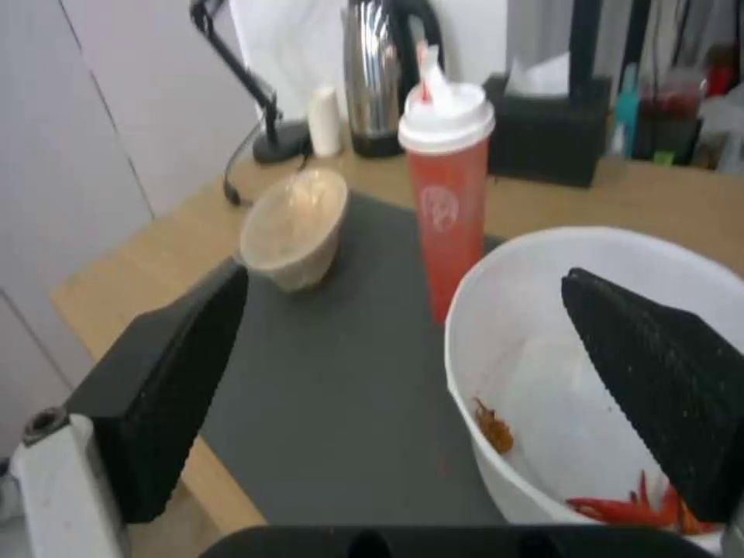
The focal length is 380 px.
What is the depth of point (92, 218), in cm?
114.2
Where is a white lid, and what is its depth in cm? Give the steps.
Position in the image: (430, 130)
Endpoints: (401, 118), (494, 118)
Size in the image = 494 - 401 = 93 px
Physical size: about 9.3 cm
Distance = focal length * physical size / size in the image = 380 * 9.3 / 93 = 38.0 cm
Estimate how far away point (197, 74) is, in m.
1.160
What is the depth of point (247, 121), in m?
1.293
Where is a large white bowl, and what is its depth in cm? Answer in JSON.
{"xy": [515, 355], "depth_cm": 42.3}
